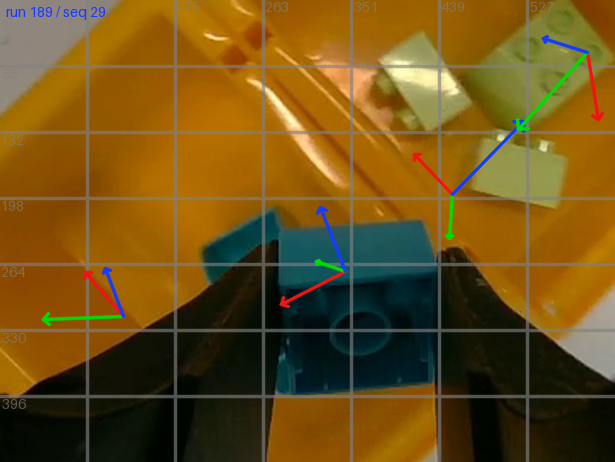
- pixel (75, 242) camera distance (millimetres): 278
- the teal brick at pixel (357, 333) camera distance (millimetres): 138
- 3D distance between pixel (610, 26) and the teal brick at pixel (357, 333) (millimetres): 179
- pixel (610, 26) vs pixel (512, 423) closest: pixel (512, 423)
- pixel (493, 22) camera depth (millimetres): 254
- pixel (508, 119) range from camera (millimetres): 244
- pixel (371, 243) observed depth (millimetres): 138
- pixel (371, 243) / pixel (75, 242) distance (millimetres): 175
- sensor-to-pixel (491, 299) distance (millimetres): 109
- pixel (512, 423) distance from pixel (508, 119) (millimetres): 212
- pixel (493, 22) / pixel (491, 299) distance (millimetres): 179
